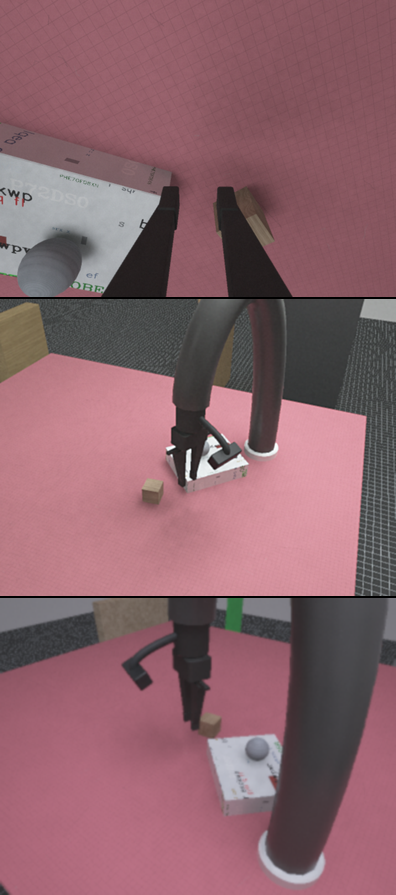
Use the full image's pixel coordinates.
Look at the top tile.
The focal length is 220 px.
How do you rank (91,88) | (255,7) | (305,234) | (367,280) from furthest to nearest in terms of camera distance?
(367,280) > (305,234) > (91,88) > (255,7)

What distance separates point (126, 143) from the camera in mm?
199

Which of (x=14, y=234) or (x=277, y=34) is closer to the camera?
(x=277, y=34)

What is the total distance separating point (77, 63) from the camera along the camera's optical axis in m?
0.17

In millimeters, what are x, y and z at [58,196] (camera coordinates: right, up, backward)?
(-109, -37, -174)

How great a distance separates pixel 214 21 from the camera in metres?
0.16

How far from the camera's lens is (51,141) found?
189 millimetres

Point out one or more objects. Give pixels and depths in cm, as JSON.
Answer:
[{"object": "ball", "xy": [49, 268], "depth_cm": 16.1}, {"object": "box", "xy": [72, 202], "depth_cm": 17.7}]

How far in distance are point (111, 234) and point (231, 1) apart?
204 millimetres

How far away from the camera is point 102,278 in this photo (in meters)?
0.22

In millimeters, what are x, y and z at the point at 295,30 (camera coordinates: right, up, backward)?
(70, 85, -161)

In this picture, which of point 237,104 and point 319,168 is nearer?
point 237,104

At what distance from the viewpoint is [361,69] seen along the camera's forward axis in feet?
0.57

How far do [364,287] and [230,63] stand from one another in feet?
1.13

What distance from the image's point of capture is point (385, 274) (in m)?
0.29

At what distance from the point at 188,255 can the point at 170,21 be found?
0.24m

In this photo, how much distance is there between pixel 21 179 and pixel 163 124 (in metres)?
0.11

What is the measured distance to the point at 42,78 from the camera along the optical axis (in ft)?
0.57
